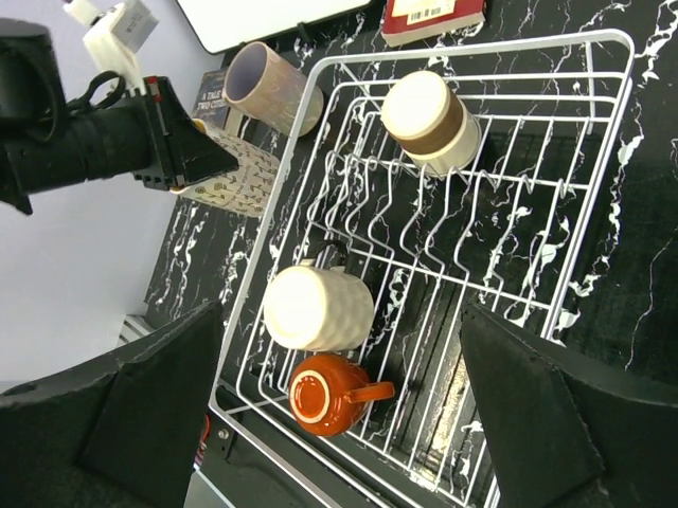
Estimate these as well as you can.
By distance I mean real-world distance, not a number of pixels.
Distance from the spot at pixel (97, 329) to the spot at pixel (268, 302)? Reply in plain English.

Roughly 54.5 cm in a straight line.

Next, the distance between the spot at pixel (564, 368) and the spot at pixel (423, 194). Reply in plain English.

40.3 cm or so.

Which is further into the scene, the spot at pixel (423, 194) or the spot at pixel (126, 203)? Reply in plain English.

The spot at pixel (126, 203), I'd say.

